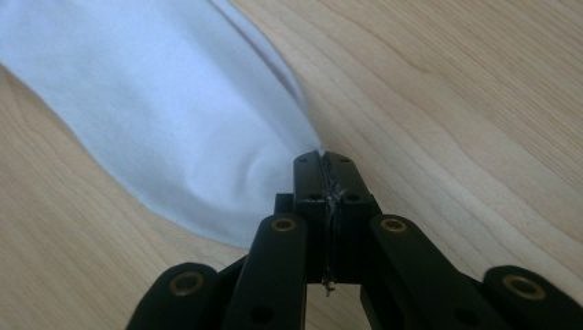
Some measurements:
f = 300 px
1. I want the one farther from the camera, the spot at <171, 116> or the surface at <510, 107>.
Of the spot at <171, 116> and the surface at <510, 107>, the one sitting further away is the surface at <510, 107>.
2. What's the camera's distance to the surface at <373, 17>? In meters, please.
The camera is separated from the surface at <373, 17> by 0.141 meters.
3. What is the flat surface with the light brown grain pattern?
A wood or wood-look tabletop
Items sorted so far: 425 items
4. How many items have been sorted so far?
425 items
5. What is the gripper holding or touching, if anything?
The gripper's closed jaws appear to be pinching the edge of a pale, soft fabric item.
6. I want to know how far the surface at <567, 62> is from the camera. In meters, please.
The distance between the camera and the surface at <567, 62> comes out to 0.138 meters.
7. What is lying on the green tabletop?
The tabletop is light wood-coloured, with a pale cloth item on it.
